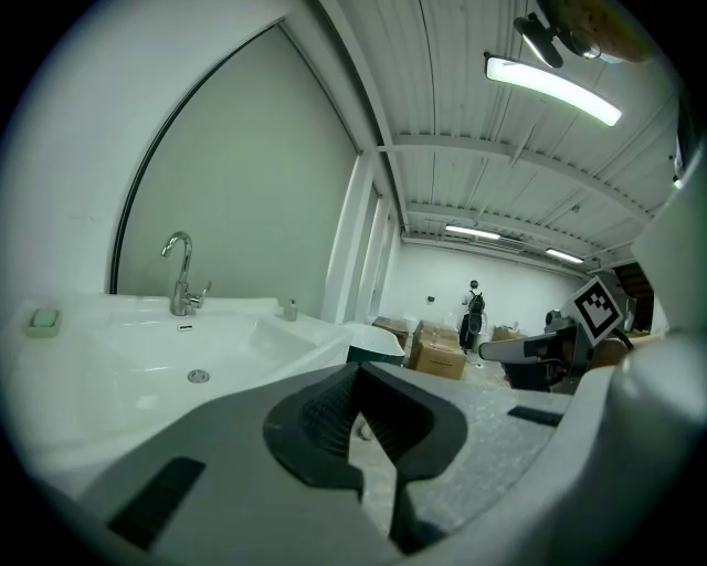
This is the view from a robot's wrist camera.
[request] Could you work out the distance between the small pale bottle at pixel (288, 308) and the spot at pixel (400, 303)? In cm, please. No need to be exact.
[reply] 430 cm.
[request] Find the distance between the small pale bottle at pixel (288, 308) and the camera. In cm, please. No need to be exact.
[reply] 75 cm.
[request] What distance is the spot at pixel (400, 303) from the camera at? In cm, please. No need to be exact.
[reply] 471 cm.
